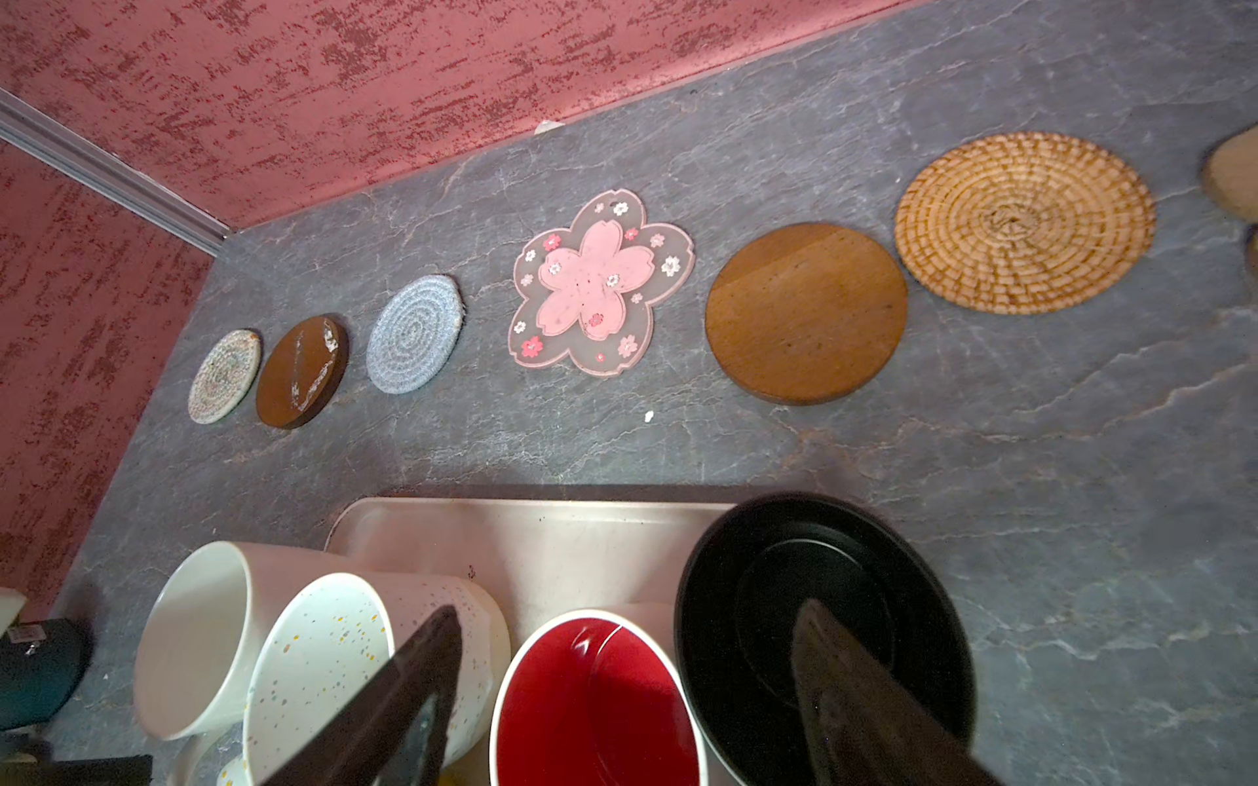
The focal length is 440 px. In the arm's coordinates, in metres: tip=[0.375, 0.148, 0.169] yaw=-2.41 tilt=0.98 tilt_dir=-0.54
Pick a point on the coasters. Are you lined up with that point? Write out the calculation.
Coasters: at (602, 281)
Going straight down, the gripper lands at: (697, 629)
Gap right in the picture ≈ -0.080 m
Gap up in the picture ≈ 0.217 m
Picture right, in the arm's axes = (cos(yaw), sin(yaw)) = (cos(-2.41), sin(-2.41)) = (-0.744, -0.668)
Picture up, in the arm's axes = (-sin(yaw), cos(yaw)) = (0.668, -0.744)
Move = gap right × picture right + gap up × picture up = -0.080 × (-0.744, -0.668) + 0.217 × (0.668, -0.744) = (0.204, -0.108) m
New position = tip + move = (0.375, 0.148) + (0.204, -0.108) = (0.579, 0.040) m
Length of the move = √(0.204² + (-0.108)²) = 0.231 m
Lined up (within 0.02 m)? 0.231 ≥ 0.02, so no
